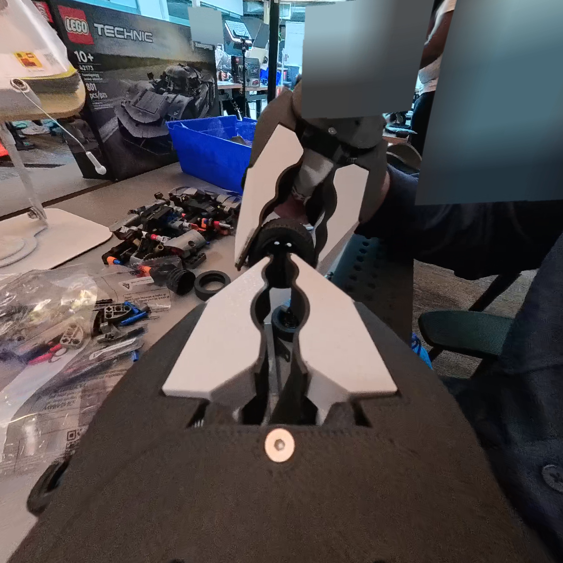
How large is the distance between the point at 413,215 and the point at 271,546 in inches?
12.88

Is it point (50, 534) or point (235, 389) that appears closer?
point (50, 534)

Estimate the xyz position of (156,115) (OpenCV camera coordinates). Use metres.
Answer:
(-0.285, -0.378, 0.539)

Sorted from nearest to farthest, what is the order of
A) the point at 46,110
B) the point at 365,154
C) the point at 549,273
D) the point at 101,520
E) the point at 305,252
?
the point at 101,520 → the point at 305,252 → the point at 365,154 → the point at 549,273 → the point at 46,110

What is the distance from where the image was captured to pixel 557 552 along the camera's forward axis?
14.2cm

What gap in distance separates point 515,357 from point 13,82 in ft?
1.746

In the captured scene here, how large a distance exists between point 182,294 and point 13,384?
15.0 cm

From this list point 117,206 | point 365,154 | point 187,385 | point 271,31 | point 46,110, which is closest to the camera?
point 187,385

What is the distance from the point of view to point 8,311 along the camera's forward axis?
23.2 centimetres

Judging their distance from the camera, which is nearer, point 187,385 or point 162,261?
point 187,385

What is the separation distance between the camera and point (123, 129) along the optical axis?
48.8cm

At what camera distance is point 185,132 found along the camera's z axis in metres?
0.485

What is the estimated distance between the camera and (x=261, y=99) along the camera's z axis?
343.5 cm

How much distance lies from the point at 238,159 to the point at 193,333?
0.435m

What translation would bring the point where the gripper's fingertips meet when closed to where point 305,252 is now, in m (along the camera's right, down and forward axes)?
(0.014, -0.002, -0.007)

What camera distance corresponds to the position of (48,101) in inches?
10.37

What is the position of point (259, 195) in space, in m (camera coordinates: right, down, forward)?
(-0.014, -0.054, 0.150)

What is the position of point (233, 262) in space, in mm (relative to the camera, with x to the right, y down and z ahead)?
(-68, -26, 335)

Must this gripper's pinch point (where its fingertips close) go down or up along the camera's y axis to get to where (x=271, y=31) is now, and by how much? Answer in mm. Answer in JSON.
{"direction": "up", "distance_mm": 1278}

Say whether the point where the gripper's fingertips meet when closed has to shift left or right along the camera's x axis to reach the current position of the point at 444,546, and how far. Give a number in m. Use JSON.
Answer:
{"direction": "right", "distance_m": 0.026}

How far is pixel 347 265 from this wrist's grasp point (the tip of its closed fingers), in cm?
18.3

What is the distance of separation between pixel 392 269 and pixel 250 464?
1.036ft

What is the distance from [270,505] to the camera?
41 millimetres

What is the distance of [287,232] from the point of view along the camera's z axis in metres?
0.144

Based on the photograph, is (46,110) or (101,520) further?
(46,110)

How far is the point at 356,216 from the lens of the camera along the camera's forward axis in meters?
0.161

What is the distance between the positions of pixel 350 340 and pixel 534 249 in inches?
13.91
